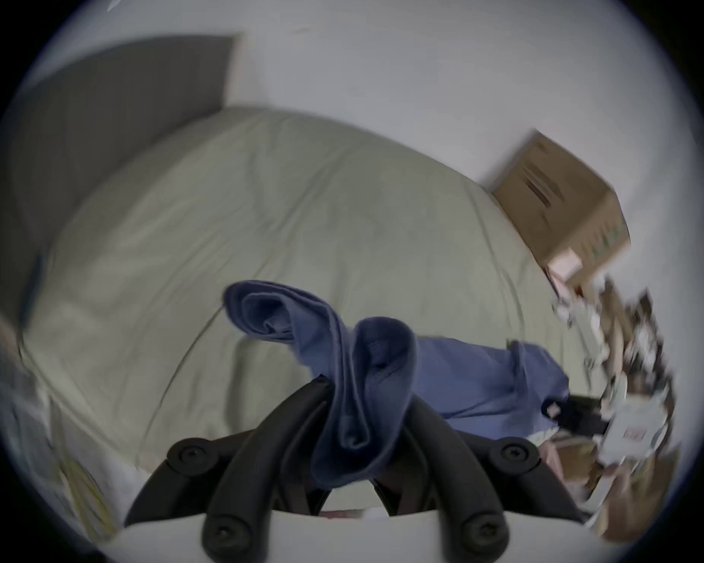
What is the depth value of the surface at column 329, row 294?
The camera sees the surface at column 329, row 294 at a depth of 29.2 centimeters.
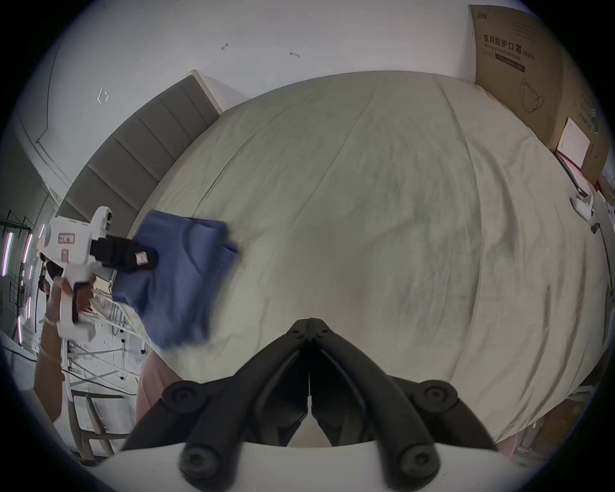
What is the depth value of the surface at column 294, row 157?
The camera sees the surface at column 294, row 157 at a depth of 30.2 centimeters.
